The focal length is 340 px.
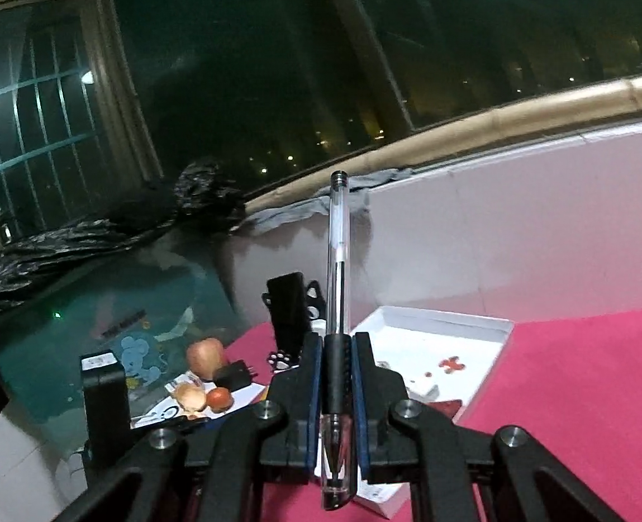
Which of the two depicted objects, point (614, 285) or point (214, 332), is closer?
point (614, 285)

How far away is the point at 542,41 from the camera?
1.310 feet

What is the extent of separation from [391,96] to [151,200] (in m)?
0.49

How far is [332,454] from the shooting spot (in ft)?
0.31

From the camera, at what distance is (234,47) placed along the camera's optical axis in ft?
2.29

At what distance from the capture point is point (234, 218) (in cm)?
71.0

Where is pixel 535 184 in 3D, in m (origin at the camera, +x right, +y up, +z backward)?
(0.268, 0.094, -0.364)

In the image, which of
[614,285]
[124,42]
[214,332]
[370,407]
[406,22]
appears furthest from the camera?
[124,42]

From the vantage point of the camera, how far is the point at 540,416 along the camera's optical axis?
28.9 cm

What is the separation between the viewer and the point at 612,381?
26.5cm

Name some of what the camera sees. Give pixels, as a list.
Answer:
- clear ballpoint pen [339,266]

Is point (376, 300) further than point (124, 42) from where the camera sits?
No

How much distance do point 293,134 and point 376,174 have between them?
0.28 meters

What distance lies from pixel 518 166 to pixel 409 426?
40.4cm

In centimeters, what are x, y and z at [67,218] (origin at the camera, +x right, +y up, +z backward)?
(-92.9, 14.5, -100.3)

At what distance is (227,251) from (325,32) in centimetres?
52.6

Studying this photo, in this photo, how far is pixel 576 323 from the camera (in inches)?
15.00

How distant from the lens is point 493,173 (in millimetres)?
392
